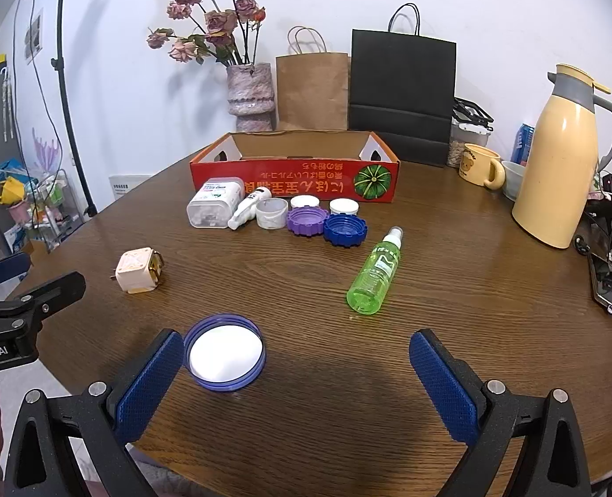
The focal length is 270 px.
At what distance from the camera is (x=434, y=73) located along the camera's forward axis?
0.474 m

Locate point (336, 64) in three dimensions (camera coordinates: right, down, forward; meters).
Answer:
(0.082, -0.468, 0.572)

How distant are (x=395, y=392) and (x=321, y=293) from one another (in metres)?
0.120

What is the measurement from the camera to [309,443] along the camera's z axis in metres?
0.146

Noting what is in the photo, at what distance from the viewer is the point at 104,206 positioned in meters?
1.219

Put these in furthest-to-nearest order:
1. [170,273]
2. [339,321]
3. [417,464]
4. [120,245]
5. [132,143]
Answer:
[132,143]
[120,245]
[170,273]
[339,321]
[417,464]

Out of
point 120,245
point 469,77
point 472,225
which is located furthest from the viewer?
point 469,77

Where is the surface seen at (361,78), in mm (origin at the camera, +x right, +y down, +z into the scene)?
(132, -398, 537)

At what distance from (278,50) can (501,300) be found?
79.0 centimetres

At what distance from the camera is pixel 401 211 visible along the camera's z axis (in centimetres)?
39.6

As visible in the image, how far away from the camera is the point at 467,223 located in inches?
14.64

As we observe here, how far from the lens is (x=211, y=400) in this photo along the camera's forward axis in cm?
17.0

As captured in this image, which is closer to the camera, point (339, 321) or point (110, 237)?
point (339, 321)

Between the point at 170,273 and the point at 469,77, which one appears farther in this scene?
the point at 469,77

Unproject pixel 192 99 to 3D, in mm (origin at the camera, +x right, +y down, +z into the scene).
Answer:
(-386, -515, 771)

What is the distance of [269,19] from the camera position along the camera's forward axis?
22.24 inches

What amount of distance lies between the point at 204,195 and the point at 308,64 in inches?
19.41

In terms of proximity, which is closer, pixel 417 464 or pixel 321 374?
pixel 417 464

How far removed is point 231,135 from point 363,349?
53.7 centimetres

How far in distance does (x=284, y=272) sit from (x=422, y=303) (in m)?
0.147

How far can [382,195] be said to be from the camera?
40.8 cm

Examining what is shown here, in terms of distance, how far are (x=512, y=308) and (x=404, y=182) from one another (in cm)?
32.8

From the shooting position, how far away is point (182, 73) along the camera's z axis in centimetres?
71.7
